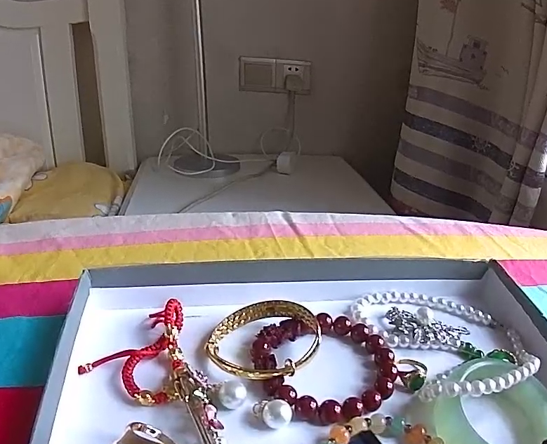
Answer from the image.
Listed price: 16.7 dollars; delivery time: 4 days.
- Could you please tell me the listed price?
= 16.7 dollars
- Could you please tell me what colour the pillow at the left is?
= Mostly yellow.
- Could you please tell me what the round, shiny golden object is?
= It is a gold-coloured bangle.
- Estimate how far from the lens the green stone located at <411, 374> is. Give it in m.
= 0.214
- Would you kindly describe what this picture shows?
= A shallow box of assorted jewellery sits on a colourful striped bed cover, with a white bedside table, a wall socket and a curtain behind it.
